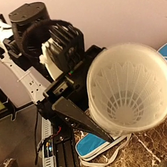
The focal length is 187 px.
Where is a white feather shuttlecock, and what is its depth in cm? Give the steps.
Pixel: (128, 105)
Edge pixels: (123, 43), (139, 132)
Apparent span = √((139 − 123)² + (132 − 43)²) = 90 px
Physical span ≈ 6.5 cm
Depth = focal length × physical span / apparent span = 187 × 6.5 / 90 = 13.5 cm
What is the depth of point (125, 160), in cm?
48.6
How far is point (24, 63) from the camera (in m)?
0.321
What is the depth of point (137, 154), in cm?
48.4
